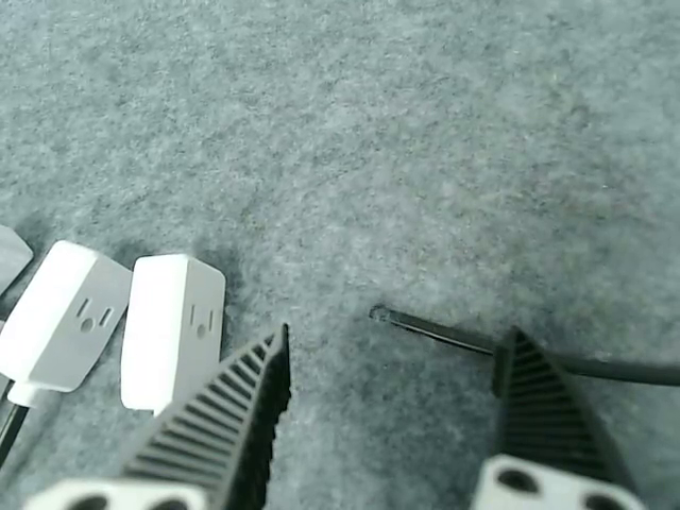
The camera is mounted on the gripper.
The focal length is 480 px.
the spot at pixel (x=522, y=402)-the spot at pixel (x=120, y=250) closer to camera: The spot at pixel (x=522, y=402).
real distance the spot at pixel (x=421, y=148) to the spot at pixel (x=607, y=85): 6.6 centimeters.
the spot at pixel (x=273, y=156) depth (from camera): 18.0 centimeters.
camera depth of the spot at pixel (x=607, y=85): 16.5 centimeters.
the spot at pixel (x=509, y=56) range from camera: 17.8 centimeters.
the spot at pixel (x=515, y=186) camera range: 15.9 centimeters.
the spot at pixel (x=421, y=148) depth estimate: 17.1 centimeters.
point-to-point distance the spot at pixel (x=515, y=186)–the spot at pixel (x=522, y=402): 8.6 centimeters.
